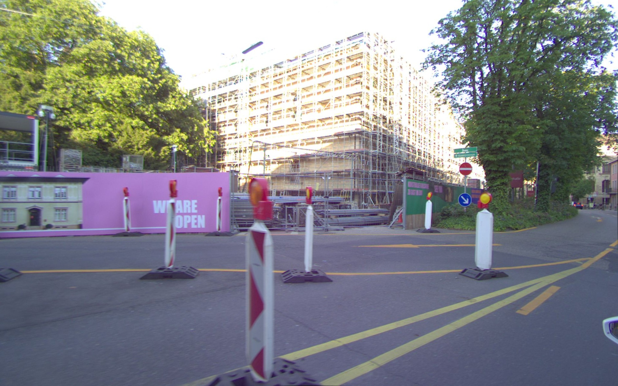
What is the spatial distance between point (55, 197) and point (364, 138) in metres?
30.9

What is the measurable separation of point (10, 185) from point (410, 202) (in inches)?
556

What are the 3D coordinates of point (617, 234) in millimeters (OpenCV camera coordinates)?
(12575, 1555, 13005)

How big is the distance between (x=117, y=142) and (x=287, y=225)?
2537cm

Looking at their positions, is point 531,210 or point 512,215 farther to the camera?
point 531,210

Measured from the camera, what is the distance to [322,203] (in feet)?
47.2

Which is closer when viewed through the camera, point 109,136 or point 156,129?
point 109,136

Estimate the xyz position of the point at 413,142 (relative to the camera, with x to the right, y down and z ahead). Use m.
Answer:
(16.08, -8.08, 49.87)

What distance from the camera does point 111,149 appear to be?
30313 mm

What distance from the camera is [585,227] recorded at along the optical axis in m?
15.3

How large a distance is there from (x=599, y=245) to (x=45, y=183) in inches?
679

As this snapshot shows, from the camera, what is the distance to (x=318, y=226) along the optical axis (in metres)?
11.9

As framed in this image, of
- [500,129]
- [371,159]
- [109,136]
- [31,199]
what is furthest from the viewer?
[371,159]

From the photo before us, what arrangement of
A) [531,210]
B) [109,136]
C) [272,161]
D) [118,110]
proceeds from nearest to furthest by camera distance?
[531,210] < [109,136] < [118,110] < [272,161]

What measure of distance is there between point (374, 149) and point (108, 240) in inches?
1140

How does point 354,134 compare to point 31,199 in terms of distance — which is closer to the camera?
point 31,199

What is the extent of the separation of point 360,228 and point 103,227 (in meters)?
8.85

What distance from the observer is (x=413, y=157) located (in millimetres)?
50655

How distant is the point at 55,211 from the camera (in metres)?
10.0

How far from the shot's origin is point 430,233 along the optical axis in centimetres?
1145

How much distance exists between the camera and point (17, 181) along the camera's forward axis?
979 cm

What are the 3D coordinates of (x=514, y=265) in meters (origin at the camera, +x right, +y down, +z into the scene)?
(4.32, 1.43, 6.74)

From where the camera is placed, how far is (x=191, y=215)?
10729 millimetres
